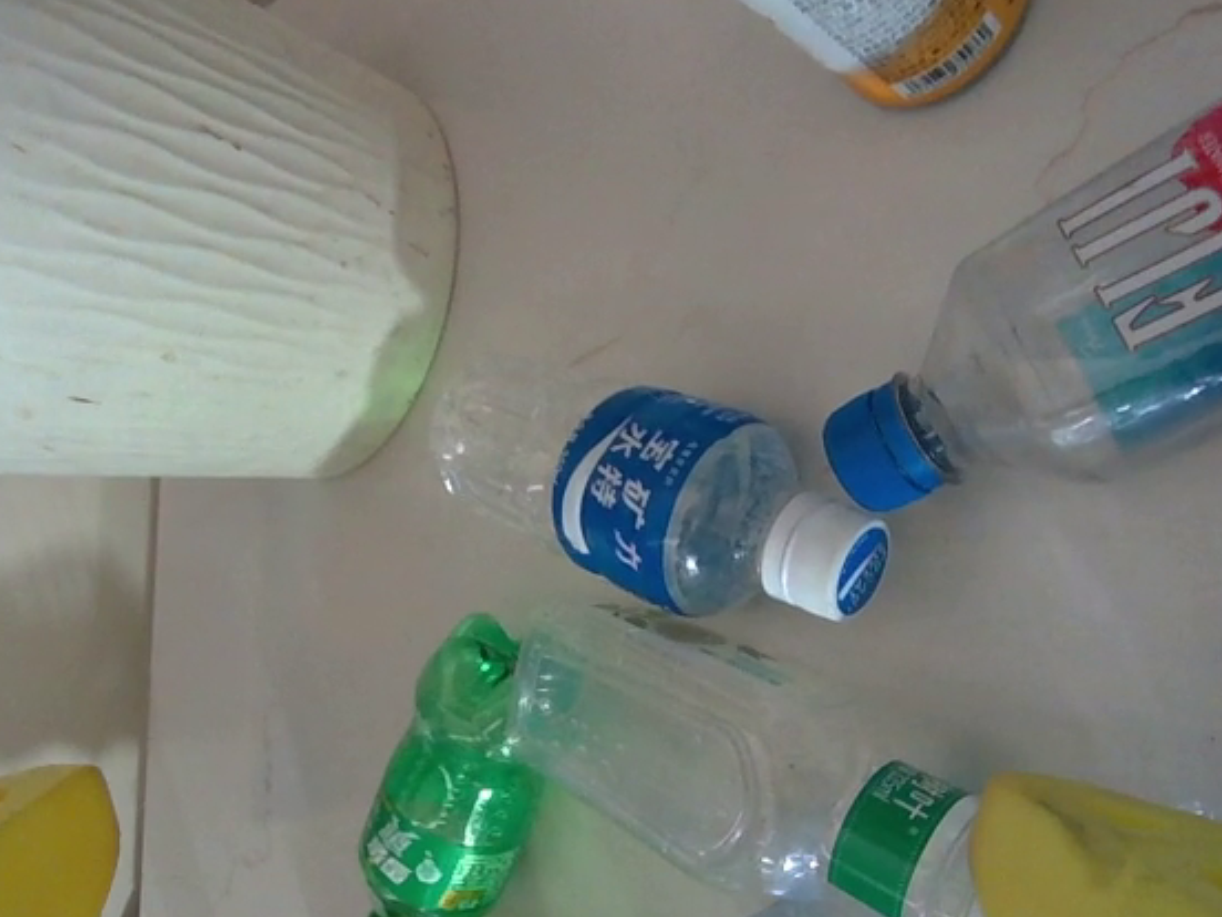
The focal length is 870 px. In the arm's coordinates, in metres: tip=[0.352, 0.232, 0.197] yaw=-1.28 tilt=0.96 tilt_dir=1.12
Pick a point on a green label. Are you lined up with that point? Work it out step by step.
Green label: at (902, 805)
Spot straight below the gripper: (1062, 694)
Error right in the image: about -0.024 m
Error up in the image: about -0.024 m
Image right, in the arm's axes = (cos(yaw), sin(yaw)) = (cos(-1.28), sin(-1.28)) = (0.287, -0.958)
Image up, in the arm's axes = (-sin(yaw), cos(yaw)) = (0.958, 0.287)
Move = error right * image right + error up * image up = -0.024 * (0.287, -0.958) + (-0.024) * (0.958, 0.287) = (-0.030, 0.016) m
New position = tip + move = (0.352, 0.232) + (-0.030, 0.016) = (0.322, 0.248) m
Distance to move = sqrt((-0.030)^2 + 0.016^2) = 0.034 m
Lined up (within 0.02 m)? 0.034 >= 0.02, so no
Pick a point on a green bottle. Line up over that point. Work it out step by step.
Green bottle: at (454, 809)
Spot straight below the gripper: (1062, 694)
Error right in the image: about -0.183 m
Error up in the image: about -0.051 m
Image right, in the arm's axes = (cos(yaw), sin(yaw)) = (cos(-1.28), sin(-1.28)) = (0.287, -0.958)
Image up, in the arm's axes = (-sin(yaw), cos(yaw)) = (0.958, 0.287)
Move = error right * image right + error up * image up = -0.183 * (0.287, -0.958) + (-0.051) * (0.958, 0.287) = (-0.101, 0.161) m
New position = tip + move = (0.352, 0.232) + (-0.101, 0.161) = (0.251, 0.393) m
Distance to move = sqrt((-0.101)^2 + 0.161^2) = 0.190 m
Lined up already (within 0.02 m)? 0.190 >= 0.02, so no
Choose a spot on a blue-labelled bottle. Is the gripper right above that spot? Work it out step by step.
Blue-labelled bottle: at (1083, 355)
Spot straight below the gripper: (1062, 694)
Error right in the image: about 0.024 m
Error up in the image: about 0.072 m
Image right, in the arm's axes = (cos(yaw), sin(yaw)) = (cos(-1.28), sin(-1.28)) = (0.287, -0.958)
Image up, in the arm's axes = (-sin(yaw), cos(yaw)) = (0.958, 0.287)
Move = error right * image right + error up * image up = 0.024 * (0.287, -0.958) + 0.072 * (0.958, 0.287) = (0.076, -0.002) m
New position = tip + move = (0.352, 0.232) + (0.076, -0.002) = (0.428, 0.230) m
Distance to move = sqrt(0.076^2 + (-0.002)^2) = 0.076 m
Lined up (within 0.02 m)? 0.076 >= 0.02, so no
